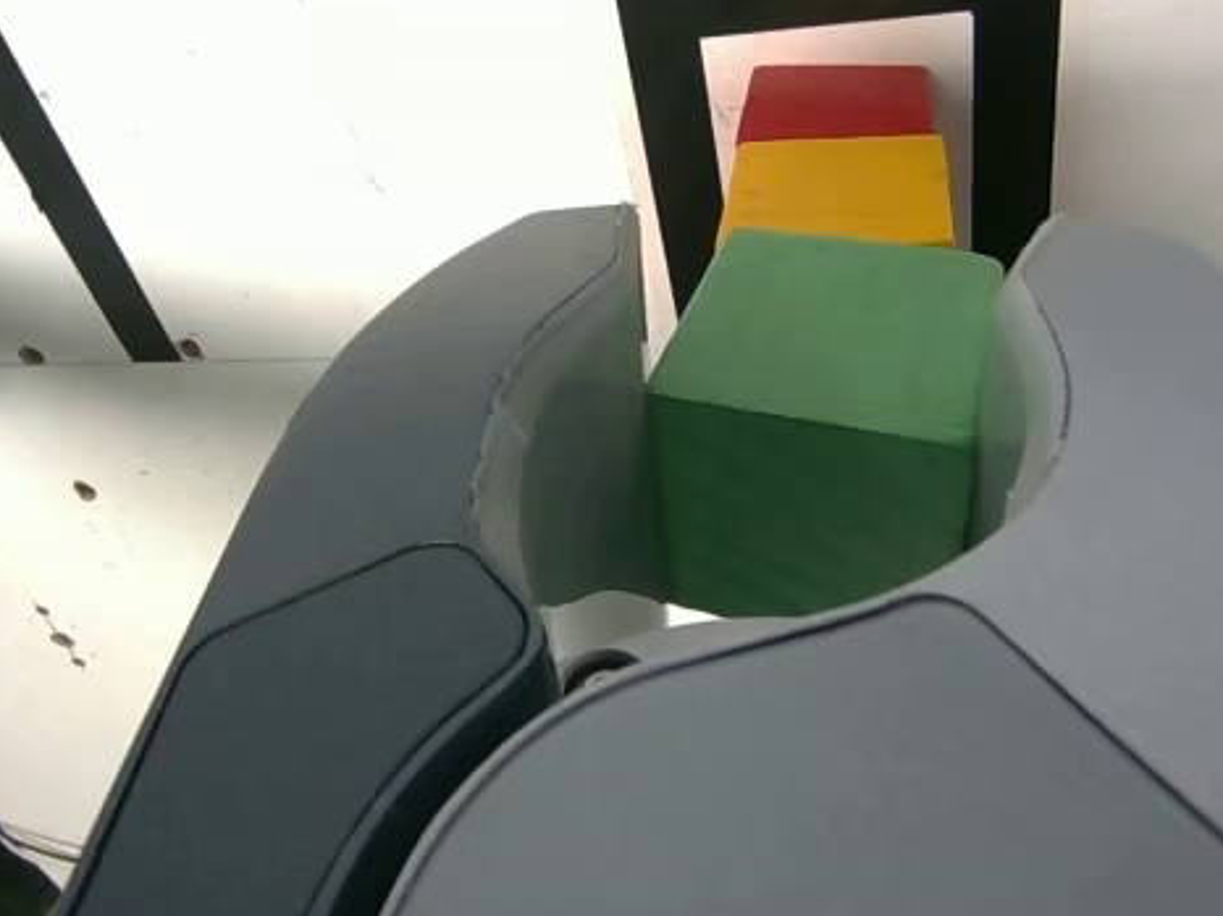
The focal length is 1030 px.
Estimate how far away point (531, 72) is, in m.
0.25
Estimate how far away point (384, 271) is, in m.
0.30
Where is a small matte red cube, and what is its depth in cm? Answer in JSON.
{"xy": [796, 101], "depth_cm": 22.2}
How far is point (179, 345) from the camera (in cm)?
33.3
